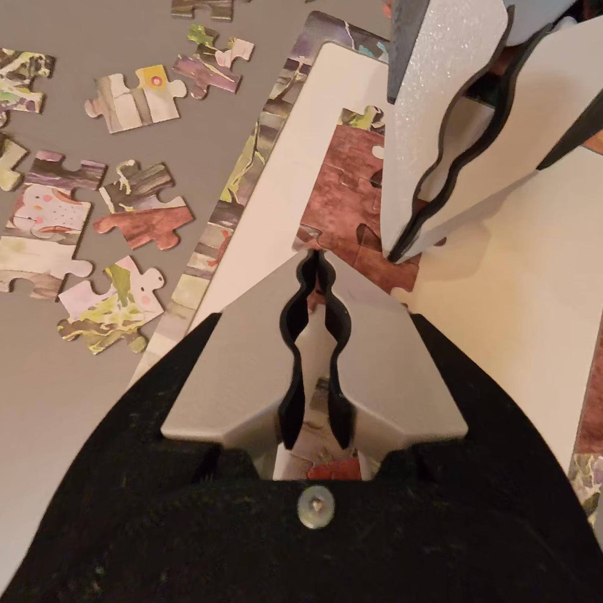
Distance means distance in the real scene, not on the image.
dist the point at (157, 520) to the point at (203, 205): 14cm
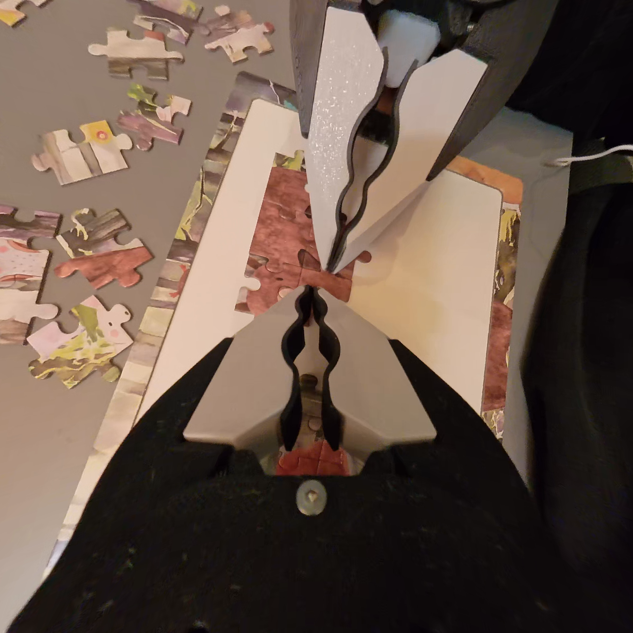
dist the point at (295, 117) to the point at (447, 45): 10cm
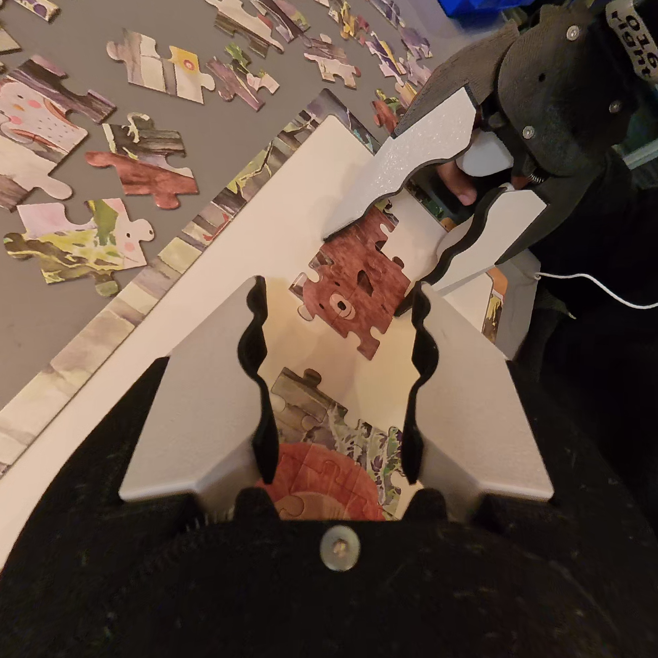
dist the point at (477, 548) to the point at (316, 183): 20cm
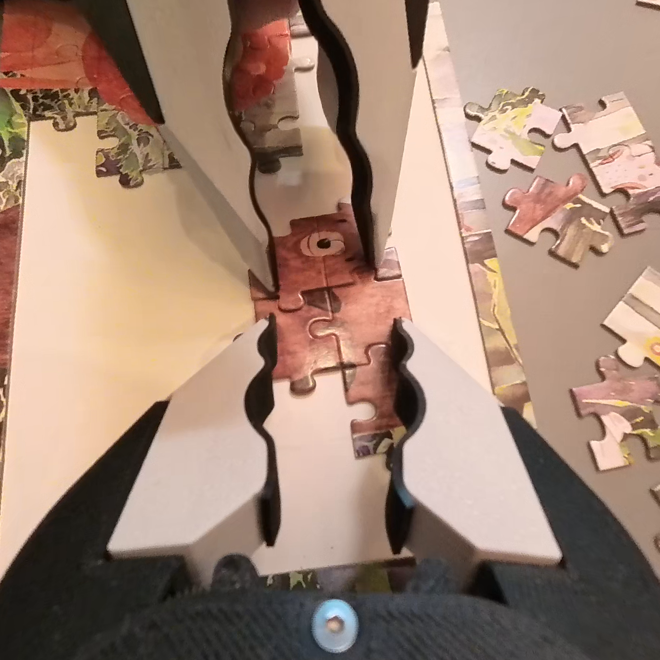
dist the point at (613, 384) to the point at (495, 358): 5cm
